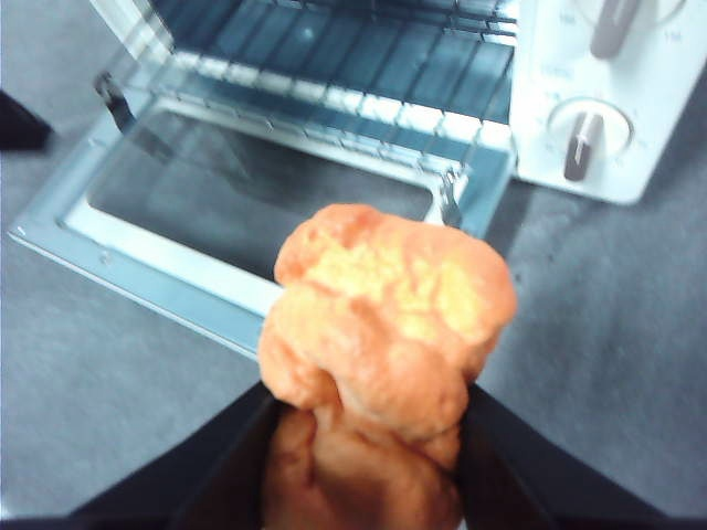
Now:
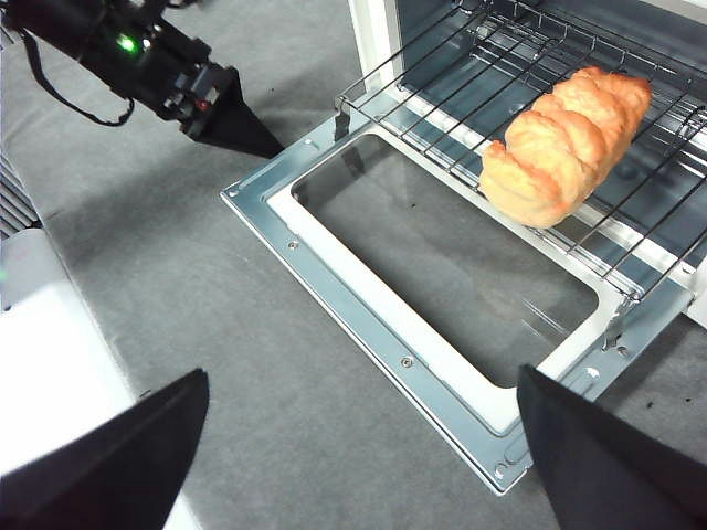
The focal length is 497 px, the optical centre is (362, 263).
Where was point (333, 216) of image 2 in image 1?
[152, 214]
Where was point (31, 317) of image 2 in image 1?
out of view
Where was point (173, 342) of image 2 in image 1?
[20, 418]
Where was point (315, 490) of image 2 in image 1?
hidden
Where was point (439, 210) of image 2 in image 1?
[263, 166]
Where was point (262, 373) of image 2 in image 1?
[128, 410]
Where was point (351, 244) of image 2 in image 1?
[183, 236]
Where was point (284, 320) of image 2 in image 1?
[135, 344]
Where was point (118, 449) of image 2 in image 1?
on the gripper
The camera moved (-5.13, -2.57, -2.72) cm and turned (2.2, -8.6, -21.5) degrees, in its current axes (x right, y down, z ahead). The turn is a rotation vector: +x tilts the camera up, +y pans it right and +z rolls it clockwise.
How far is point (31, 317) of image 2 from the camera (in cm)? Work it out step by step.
Same point in image 1: out of view, so can't triangulate
Depth ≈ 40.5 cm
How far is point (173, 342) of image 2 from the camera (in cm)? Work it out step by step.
Same point in image 1: (20, 418)
Lens distortion: small
With the camera's turn undone = (20, 418) rotated by (-2.2, 8.6, 21.5) degrees = (85, 311)
Disparity in x = 85 - 173 = -88 px
Pixels from centre = 85 - 362 = -277 px
Depth = (focal length · move right - pixels from centre · move ahead) / disparity = (497 · (-5.13) - (-277) · (-2.72)) / (-88) = (-2549.61 - 753.44) / (-88) = -3303.05 / (-88) = 37.5 cm
